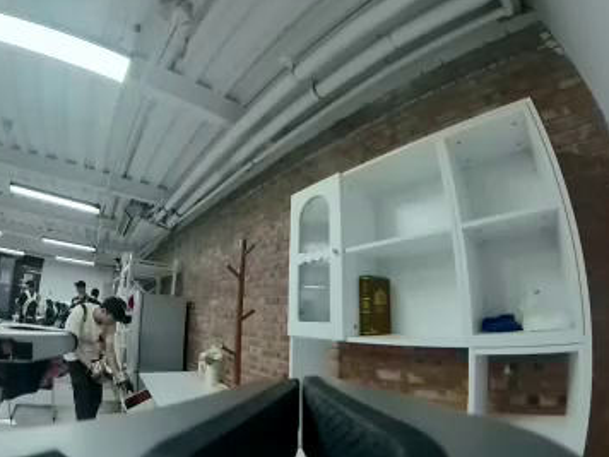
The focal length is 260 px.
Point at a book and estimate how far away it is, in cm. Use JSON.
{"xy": [375, 307], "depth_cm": 94.7}
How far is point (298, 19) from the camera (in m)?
1.189
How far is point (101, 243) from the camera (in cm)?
376.0
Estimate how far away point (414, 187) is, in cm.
101.4
